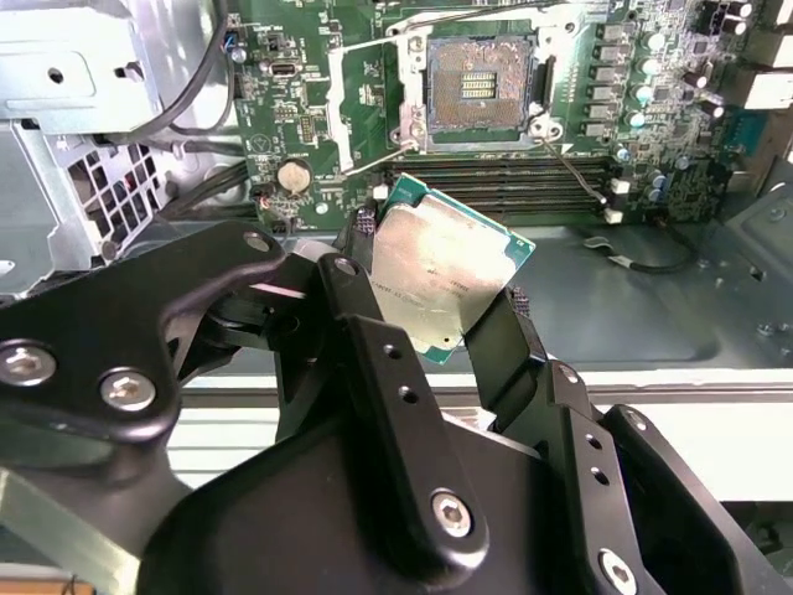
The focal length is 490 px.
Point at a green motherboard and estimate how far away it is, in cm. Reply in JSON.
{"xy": [644, 172], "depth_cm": 30.6}
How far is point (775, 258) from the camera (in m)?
0.240
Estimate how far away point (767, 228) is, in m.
0.251
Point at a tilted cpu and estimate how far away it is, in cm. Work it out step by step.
Pixel: (444, 279)
Edges: (373, 241), (488, 305)
Size in pixels = √((488 − 373)² + (305 − 241)²) = 132 px
Real size ≈ 4.2 cm
Distance from the camera = focal length × real size / size in pixels = 490 × 4.2 / 132 = 15.6 cm
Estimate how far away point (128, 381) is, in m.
0.064
